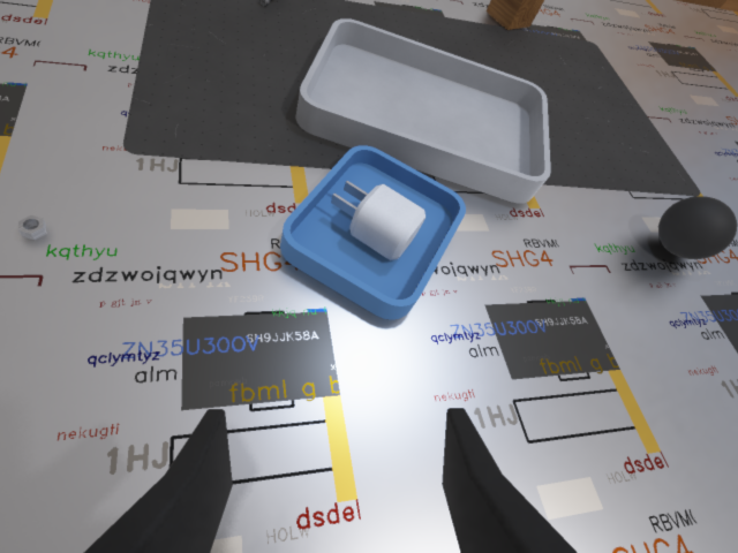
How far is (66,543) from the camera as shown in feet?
0.488

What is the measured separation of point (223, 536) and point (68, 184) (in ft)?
0.594

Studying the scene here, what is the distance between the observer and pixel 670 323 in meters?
0.280

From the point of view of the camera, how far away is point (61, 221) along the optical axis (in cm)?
21.2

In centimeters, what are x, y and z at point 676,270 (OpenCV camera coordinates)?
(19.7, -0.4, 30.8)

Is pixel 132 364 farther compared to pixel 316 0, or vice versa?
pixel 316 0

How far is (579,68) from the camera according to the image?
430 mm

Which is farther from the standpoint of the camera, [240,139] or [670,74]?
[670,74]

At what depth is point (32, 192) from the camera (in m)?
0.216

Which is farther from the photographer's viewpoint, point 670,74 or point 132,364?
point 670,74

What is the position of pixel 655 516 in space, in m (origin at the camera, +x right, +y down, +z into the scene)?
(0.126, 0.106, 0.211)

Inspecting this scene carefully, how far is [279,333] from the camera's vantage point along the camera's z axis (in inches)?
8.29

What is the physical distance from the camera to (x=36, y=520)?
0.150 meters

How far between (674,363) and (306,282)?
206 mm

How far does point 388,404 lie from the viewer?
0.206 metres

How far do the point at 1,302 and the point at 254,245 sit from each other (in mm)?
109

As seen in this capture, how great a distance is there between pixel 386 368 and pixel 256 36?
26.4cm
